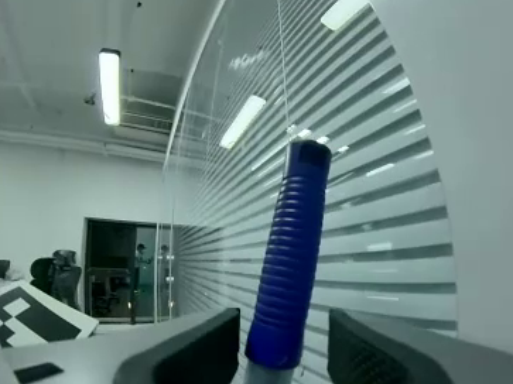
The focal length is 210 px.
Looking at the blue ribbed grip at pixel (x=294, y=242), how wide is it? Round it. About 3 cm
